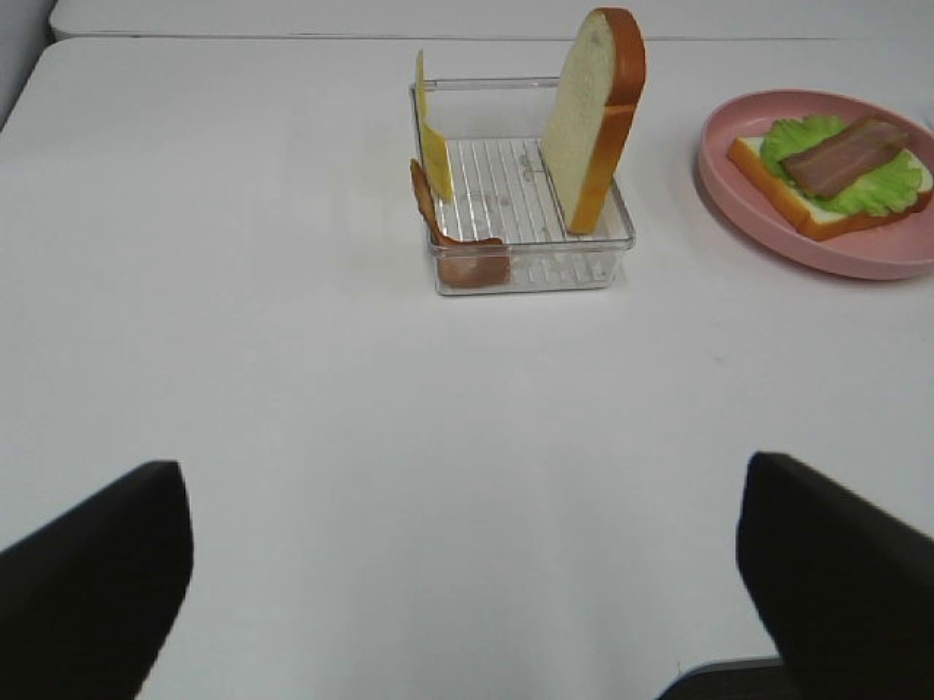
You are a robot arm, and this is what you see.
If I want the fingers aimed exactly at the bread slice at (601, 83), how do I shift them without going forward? You'd go 93mm right and 49mm up.
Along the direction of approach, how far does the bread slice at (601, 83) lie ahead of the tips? About 381mm, forward only.
